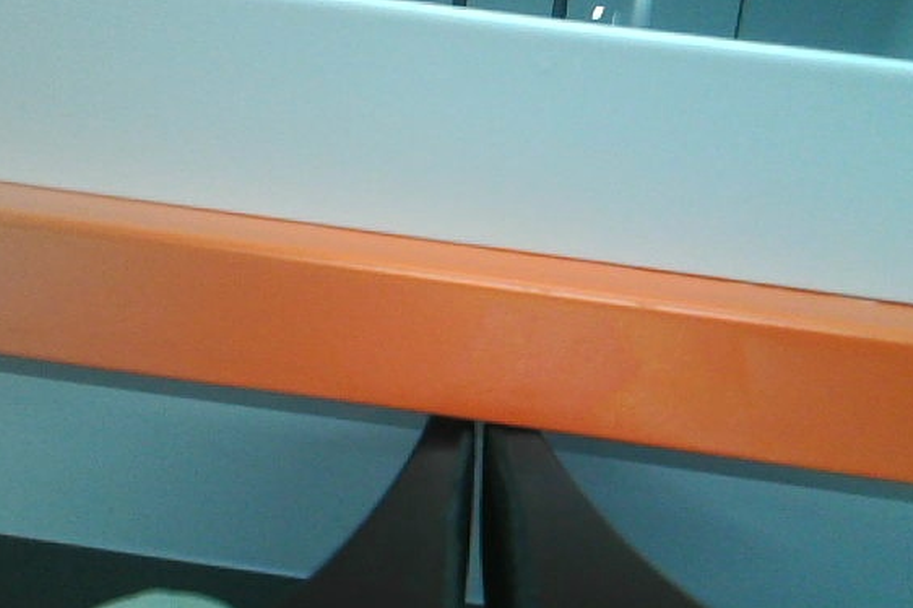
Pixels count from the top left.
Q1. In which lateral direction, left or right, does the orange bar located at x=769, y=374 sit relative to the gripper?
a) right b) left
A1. a

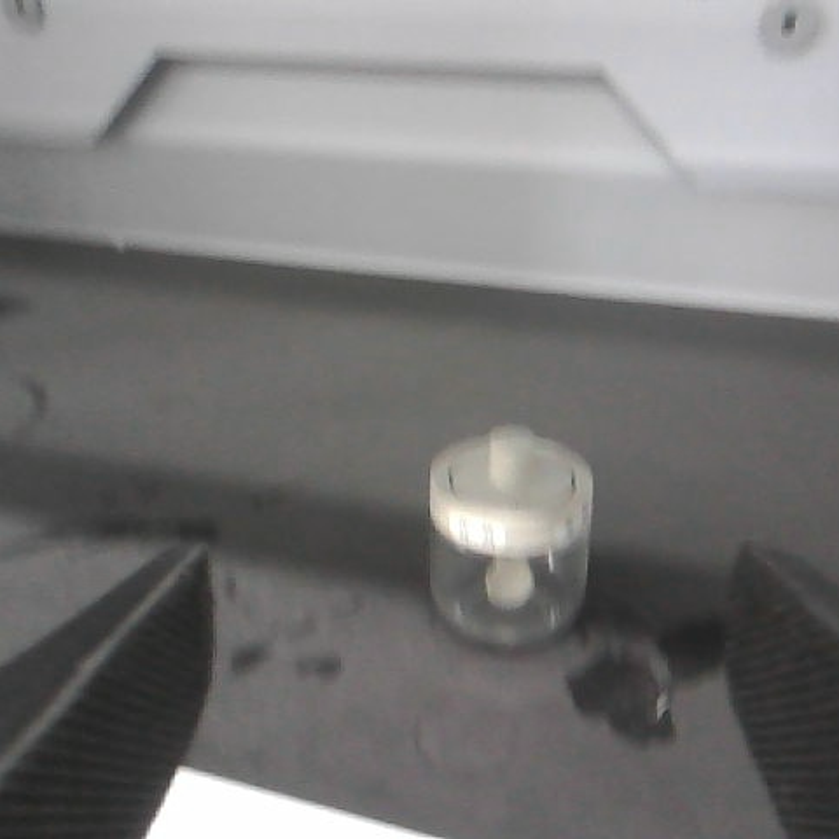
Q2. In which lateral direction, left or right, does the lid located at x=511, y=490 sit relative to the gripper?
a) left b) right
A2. b

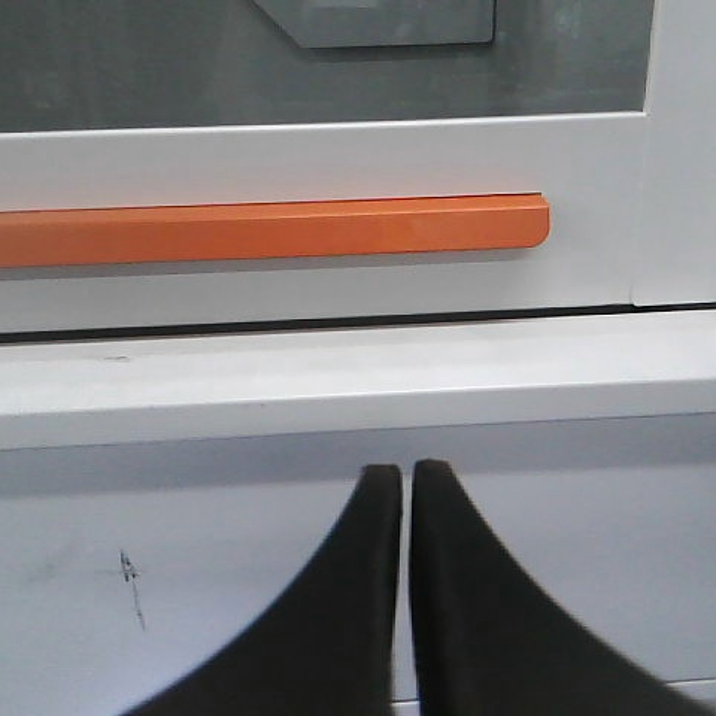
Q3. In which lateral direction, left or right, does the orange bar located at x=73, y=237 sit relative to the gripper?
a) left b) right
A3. a

